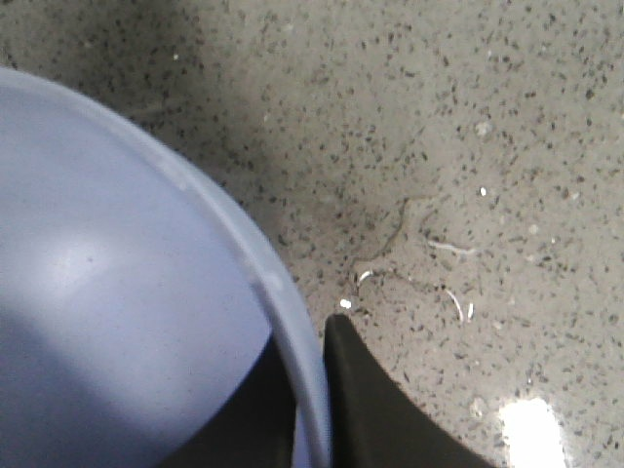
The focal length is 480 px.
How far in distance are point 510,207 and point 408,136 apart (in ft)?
0.14

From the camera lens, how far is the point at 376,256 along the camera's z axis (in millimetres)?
170

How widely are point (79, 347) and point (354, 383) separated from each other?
0.11 meters

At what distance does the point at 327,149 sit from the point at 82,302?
9.8cm

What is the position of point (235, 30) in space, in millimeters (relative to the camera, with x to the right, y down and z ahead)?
(-29, -70, 174)

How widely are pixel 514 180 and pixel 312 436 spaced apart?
12.0 centimetres

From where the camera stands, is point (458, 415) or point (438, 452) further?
point (458, 415)

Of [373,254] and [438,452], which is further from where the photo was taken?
[373,254]

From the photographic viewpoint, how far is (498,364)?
0.17 metres

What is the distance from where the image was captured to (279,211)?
0.566 ft

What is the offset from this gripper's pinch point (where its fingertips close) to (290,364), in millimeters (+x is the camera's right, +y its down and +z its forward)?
(-6, -5, -27)

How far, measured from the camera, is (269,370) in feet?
0.29

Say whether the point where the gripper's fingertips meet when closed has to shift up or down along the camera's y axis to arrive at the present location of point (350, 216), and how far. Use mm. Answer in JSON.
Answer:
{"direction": "up", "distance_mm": 34}

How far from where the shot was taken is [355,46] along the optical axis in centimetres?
17.2

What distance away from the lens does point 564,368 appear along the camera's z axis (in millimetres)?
167

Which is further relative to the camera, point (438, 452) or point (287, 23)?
point (287, 23)

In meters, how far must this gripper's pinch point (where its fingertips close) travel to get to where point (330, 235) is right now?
0.06

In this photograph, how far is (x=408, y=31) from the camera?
17.1cm

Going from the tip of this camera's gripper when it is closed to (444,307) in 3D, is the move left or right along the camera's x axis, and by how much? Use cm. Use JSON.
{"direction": "right", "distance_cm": 4.5}

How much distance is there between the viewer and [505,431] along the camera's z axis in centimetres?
16.8

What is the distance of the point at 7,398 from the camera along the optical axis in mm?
154

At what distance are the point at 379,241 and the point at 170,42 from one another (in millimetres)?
105

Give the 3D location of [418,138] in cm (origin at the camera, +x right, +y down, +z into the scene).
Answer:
(3.7, -3.0, 17.0)

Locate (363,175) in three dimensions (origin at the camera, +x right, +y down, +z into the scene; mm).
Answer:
(17, -17, 171)

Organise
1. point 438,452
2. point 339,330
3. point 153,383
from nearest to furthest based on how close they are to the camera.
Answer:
point 438,452 → point 339,330 → point 153,383

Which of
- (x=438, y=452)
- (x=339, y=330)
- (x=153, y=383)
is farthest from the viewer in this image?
(x=153, y=383)

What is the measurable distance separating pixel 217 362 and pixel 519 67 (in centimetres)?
14.3
